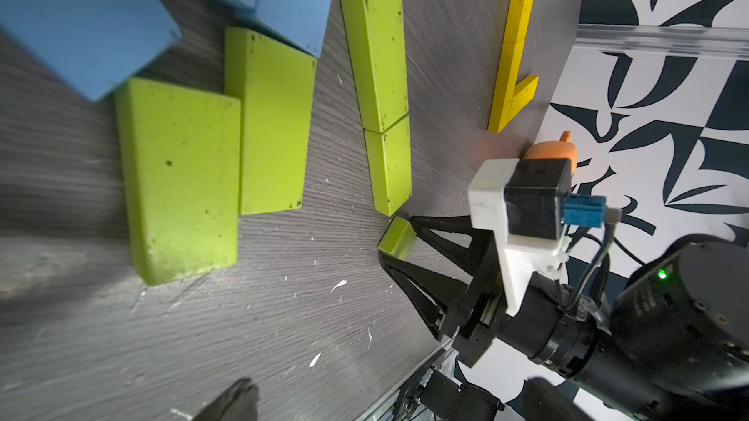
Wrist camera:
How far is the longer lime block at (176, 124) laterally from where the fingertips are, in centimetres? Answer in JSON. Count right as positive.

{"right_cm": -6.1}

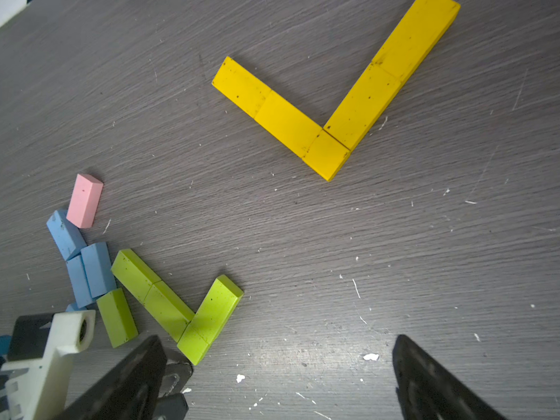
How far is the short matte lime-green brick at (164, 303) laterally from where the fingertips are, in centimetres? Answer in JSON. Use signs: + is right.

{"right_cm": -13.5}

